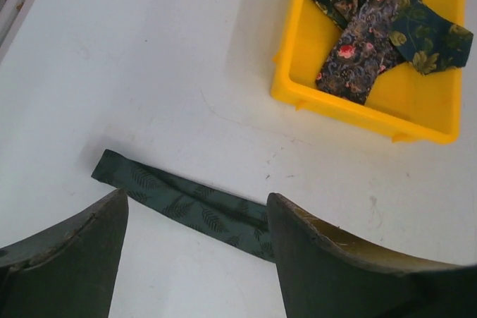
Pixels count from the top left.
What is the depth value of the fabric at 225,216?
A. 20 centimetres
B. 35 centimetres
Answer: B.
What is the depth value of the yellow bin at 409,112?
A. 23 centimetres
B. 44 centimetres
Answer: B.
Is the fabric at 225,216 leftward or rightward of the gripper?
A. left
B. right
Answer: B.
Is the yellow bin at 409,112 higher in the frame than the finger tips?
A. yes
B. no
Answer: A.
